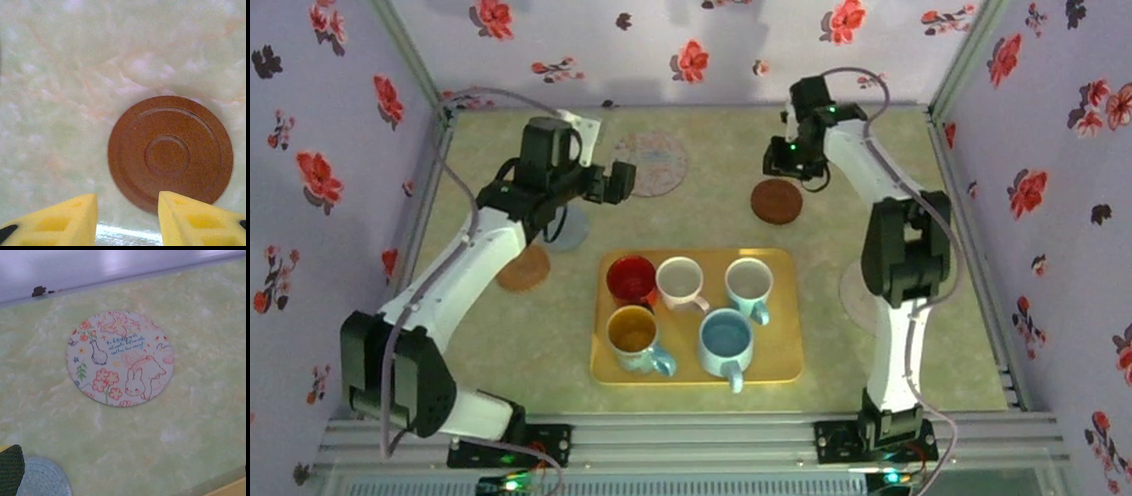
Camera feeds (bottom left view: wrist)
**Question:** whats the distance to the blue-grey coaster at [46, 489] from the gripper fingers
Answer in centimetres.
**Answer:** 24.1 centimetres.

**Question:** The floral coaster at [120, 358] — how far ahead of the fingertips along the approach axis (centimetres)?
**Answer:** 26.9 centimetres.

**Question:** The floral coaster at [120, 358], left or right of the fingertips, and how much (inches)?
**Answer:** 1.0 inches left.

